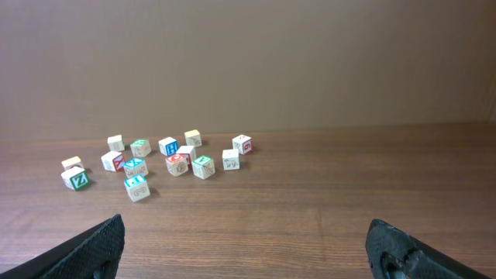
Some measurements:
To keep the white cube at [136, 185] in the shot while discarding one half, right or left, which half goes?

right

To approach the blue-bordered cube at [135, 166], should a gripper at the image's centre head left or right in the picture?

left

